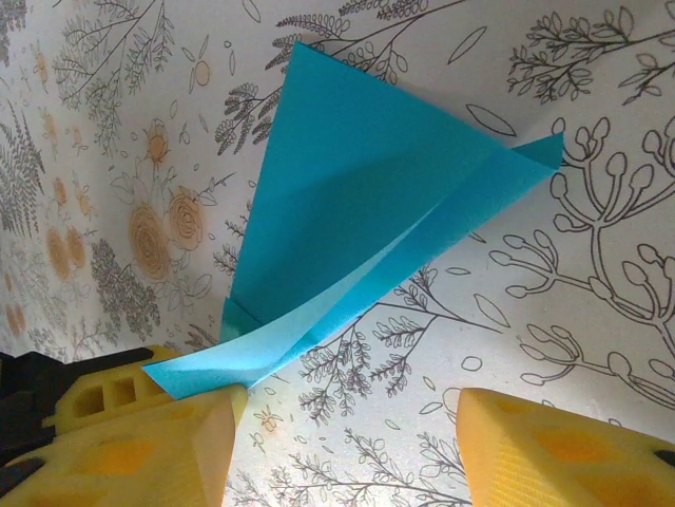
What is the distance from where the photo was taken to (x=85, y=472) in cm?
6.3

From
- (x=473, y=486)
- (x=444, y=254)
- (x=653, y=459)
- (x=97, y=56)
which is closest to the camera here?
(x=653, y=459)

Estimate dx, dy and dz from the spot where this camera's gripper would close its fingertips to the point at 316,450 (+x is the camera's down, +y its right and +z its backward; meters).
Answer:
(0.043, -0.011, -0.071)

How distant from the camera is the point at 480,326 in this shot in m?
0.11

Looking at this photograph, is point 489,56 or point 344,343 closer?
point 489,56

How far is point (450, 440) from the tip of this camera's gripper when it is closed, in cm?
4.9

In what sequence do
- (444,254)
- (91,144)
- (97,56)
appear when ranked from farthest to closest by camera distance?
1. (91,144)
2. (97,56)
3. (444,254)

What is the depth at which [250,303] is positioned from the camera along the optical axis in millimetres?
167

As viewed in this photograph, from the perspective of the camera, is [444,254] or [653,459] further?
[444,254]

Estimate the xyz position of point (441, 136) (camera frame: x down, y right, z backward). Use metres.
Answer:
(-0.029, 0.025, -0.103)

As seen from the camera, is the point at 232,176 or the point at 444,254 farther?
the point at 232,176

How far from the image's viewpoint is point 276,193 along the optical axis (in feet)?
0.48

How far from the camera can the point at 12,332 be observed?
463mm

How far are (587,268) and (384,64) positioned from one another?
0.07 meters

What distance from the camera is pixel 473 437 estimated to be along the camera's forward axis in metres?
0.08

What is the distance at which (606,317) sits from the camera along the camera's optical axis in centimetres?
9.1

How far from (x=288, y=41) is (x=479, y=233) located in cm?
8.5

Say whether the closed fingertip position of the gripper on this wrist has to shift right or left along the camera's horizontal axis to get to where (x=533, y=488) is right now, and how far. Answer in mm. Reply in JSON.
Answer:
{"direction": "right", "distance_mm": 27}

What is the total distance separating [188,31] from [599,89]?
0.480 ft

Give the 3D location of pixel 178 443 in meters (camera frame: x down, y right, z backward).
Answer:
(0.031, -0.027, -0.067)

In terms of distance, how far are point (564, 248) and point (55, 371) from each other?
17.0cm

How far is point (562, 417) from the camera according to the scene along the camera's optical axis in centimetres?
7.4

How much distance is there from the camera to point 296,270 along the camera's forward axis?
0.15m

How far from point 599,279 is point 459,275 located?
0.03m

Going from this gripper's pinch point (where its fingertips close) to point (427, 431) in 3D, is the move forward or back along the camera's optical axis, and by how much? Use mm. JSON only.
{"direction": "forward", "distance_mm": 35}

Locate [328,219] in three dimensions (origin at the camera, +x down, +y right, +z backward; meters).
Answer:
(-0.011, -0.004, -0.131)

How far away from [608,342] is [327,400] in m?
0.10
